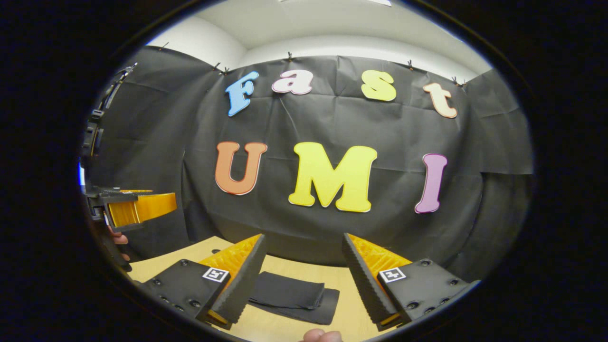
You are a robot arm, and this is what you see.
I want to know how far the surface at (200, 223) is from the camera. Give it in meters. Digits only. -> 0.638
Is the surface at (201, 191) less than 1 metre away from where the picture was taken? Write 1 for yes and 0 for no. -> 1
Depth of the surface at (286, 91) from the viewer? Give it in meters. Digits only. -> 0.686
Work out how far the surface at (297, 250) is from the surface at (295, 128). Give it in meters. Digits only. -> 0.650
